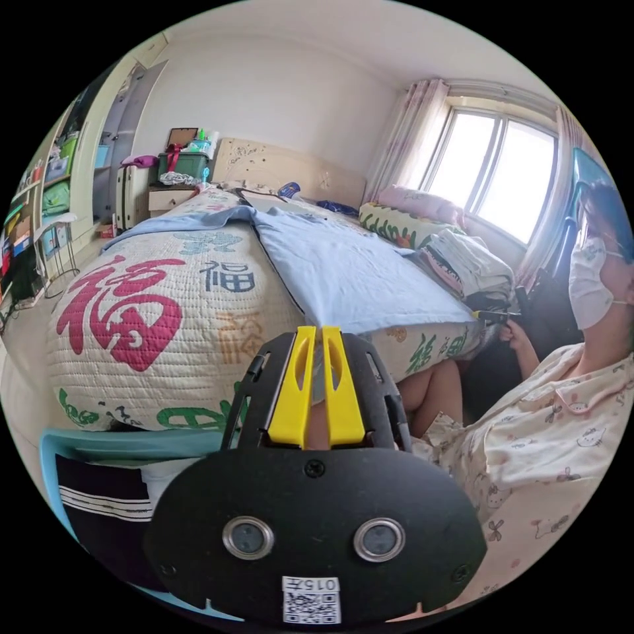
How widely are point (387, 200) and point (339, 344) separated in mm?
1874

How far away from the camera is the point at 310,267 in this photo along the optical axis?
0.32 m

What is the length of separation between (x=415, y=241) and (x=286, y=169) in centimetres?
180.5

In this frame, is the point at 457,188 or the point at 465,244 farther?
the point at 457,188

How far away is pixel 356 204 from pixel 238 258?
2.74 meters

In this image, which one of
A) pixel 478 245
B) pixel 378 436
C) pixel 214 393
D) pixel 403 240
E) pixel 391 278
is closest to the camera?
pixel 378 436

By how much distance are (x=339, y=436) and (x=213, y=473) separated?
0.04m

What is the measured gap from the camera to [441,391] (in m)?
0.56

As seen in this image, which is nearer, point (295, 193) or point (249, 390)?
point (249, 390)

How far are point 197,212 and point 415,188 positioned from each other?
2353 millimetres

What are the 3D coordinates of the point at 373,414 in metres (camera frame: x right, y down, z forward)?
(0.021, 0.036, 0.067)

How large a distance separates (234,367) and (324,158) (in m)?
2.76

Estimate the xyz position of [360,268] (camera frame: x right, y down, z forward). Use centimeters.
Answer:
(9.5, -13.0, 41.6)

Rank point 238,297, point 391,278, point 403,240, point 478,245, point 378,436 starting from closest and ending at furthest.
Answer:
1. point 378,436
2. point 238,297
3. point 391,278
4. point 478,245
5. point 403,240

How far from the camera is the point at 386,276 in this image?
434mm

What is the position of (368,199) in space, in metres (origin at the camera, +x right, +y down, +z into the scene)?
(0.655, -1.670, 2.124)

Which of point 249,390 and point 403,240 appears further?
point 403,240

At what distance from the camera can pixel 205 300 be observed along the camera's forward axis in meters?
0.20

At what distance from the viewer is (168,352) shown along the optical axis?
0.16m

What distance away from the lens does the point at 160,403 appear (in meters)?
0.15

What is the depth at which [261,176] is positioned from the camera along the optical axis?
66.69 inches

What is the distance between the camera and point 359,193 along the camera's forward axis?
230.9 centimetres

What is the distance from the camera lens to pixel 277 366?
8.9cm
